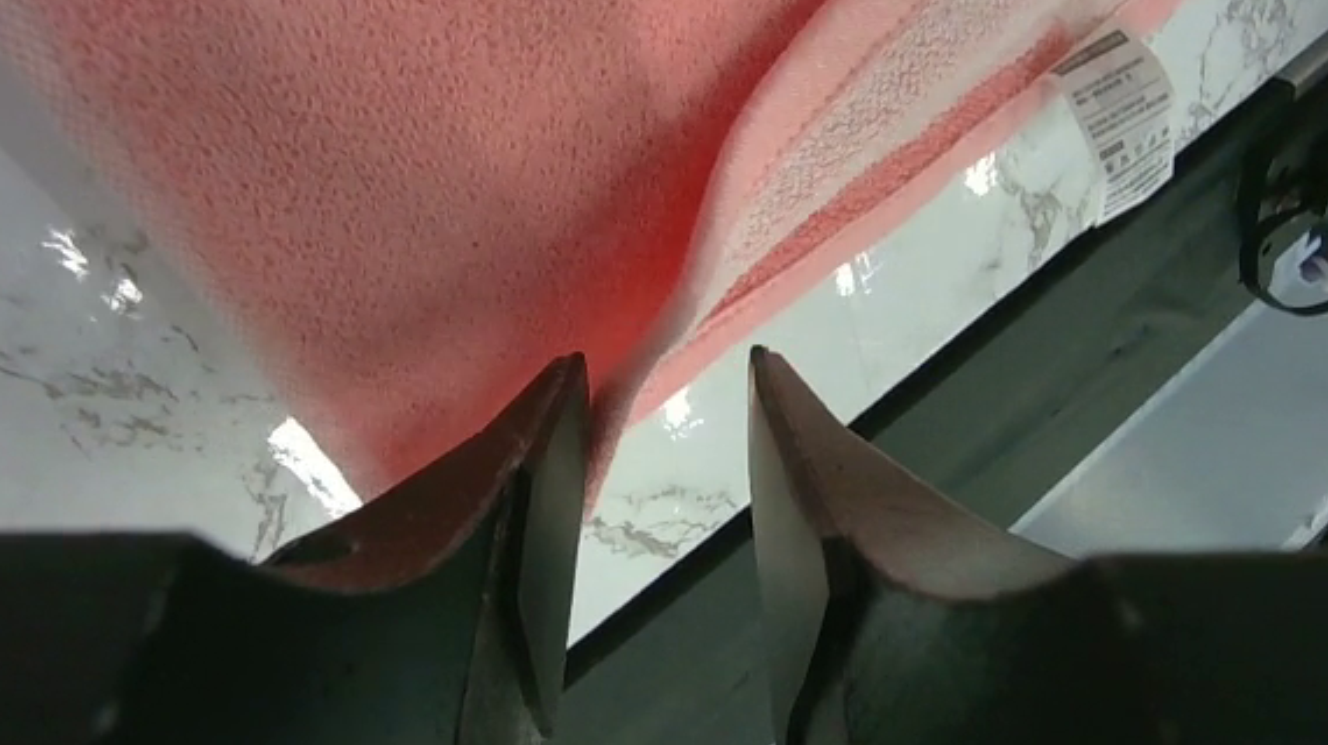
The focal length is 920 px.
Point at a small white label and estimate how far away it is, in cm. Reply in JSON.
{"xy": [1112, 77], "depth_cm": 21.6}
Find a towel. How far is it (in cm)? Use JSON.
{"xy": [502, 36], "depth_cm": 13.7}
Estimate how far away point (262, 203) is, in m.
0.129
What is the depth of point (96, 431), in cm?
14.0
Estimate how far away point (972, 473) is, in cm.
31.6
